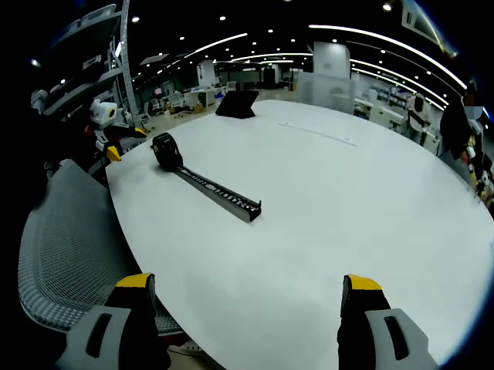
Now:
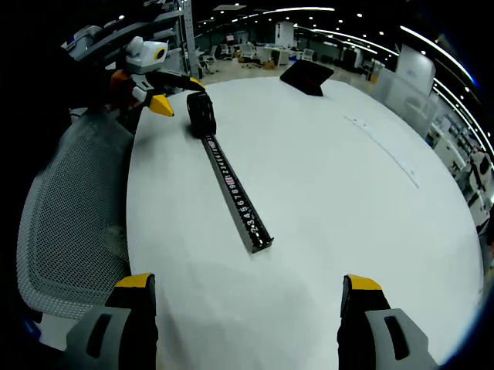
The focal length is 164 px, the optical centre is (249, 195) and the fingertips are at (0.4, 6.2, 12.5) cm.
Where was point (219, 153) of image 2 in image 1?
[193, 174]
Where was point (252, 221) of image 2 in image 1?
[240, 201]
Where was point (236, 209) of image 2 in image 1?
[224, 200]
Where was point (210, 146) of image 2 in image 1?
[183, 173]
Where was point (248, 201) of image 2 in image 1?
[230, 191]
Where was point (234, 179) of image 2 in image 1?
[213, 184]
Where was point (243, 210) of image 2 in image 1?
[230, 198]
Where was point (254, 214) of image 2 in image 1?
[239, 197]
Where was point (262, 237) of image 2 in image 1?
[251, 207]
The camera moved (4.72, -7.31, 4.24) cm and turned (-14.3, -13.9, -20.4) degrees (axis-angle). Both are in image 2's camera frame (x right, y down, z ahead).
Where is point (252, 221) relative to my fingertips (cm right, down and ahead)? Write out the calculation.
In image 1: (240, 201)
Lens distortion: small
With the camera's turn undone = (240, 201) rotated by (14.3, 13.9, 20.4) degrees = (286, 164)
Parallax in y = 164 - 221 = -57 px
Pixels from centre = 164 - 195 = -31 px
Depth = (focal length * move down - pixels from centre * move ahead) / parallax = (164 * (-7.31) - (-31) * 4.24) / (-57) = (-1198.84 - (-131.44)) / (-57) = -1067.4 / (-57) = 18.7 cm
Right of the camera = (x - centre x) * depth / focal length = (252 - 249) * 18.7 / 164 = 0.3 cm
Down from the camera = (y - centre y) * depth / focal length = (221 - 195) * 18.7 / 164 = 3.0 cm
Offset = (right, down, depth) - fingertips = (0.3, 3.0, 18.7) - (0.4, 6.2, 12.5) = (-0.1, -3.2, 6.2) cm
Between the fingers? no
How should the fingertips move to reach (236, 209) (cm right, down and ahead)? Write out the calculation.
In image 1: (224, 200)
Lens distortion: small
With the camera's turn undone = (224, 200) rotated by (14.3, 13.9, 20.4) degrees = (270, 157)
Parallax in y = 157 - 209 = -52 px
Pixels from centre = 157 - 195 = -38 px
Depth = (focal length * move down - pixels from centre * move ahead) / parallax = (164 * (-7.31) - (-38) * 4.24) / (-52) = (-1198.84 - (-161.12)) / (-52) = -1037.72 / (-52) = 20.0 cm
Right of the camera = (x - centre x) * depth / focal length = (236 - 249) * 20.0 / 164 = -1.6 cm
Down from the camera = (y - centre y) * depth / focal length = (209 - 195) * 20.0 / 164 = 1.7 cm
Offset = (right, down, depth) - fingertips = (-1.6, 1.7, 20.0) - (0.4, 6.2, 12.5) = (-2.0, -4.5, 7.5) cm
Between the fingers? no
